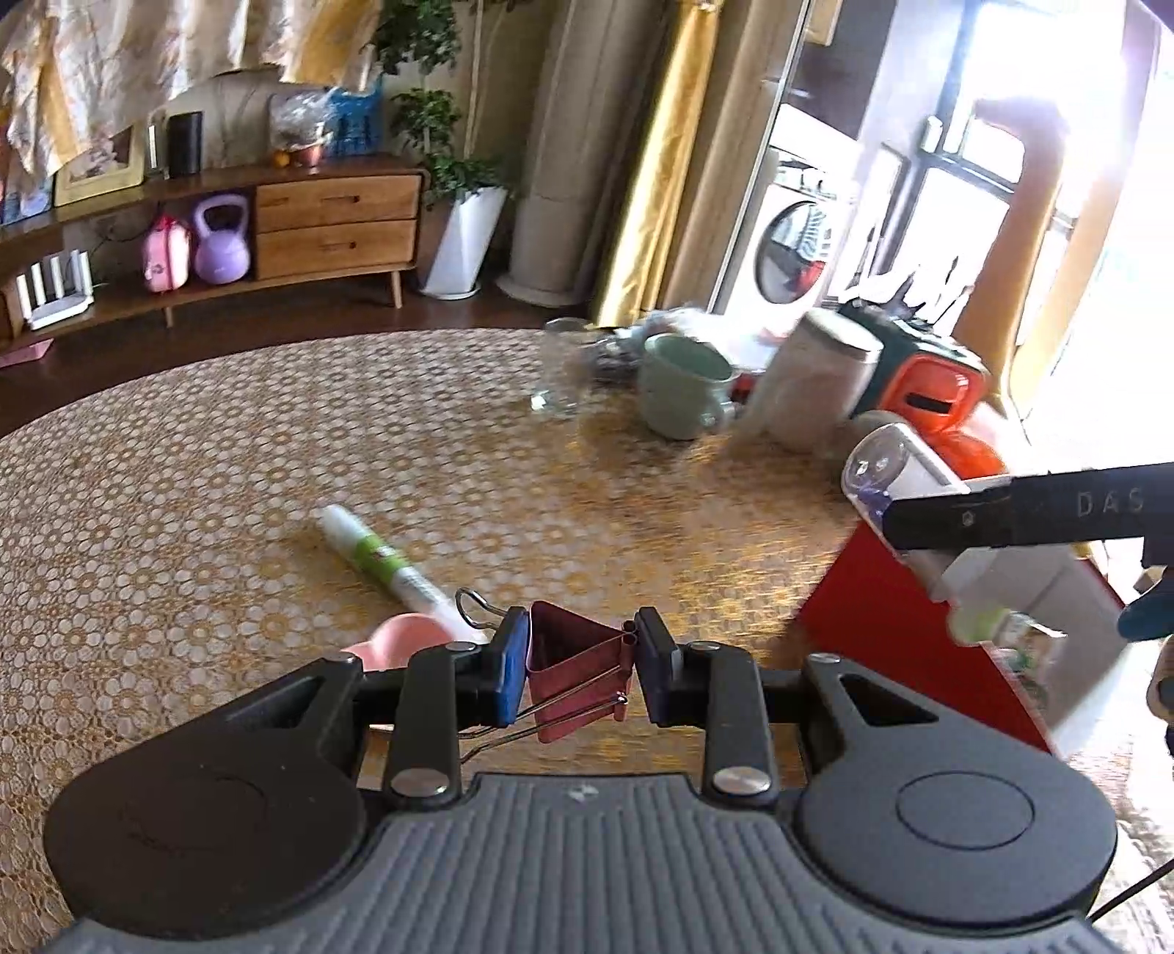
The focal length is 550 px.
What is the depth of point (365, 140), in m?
1.447
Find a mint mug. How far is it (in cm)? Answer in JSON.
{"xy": [682, 385], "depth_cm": 46.3}
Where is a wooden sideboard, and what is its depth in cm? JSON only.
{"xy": [344, 216], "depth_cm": 135.0}
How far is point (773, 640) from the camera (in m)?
0.350
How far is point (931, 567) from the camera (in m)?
0.168
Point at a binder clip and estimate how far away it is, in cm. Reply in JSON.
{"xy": [580, 660], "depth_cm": 13.4}
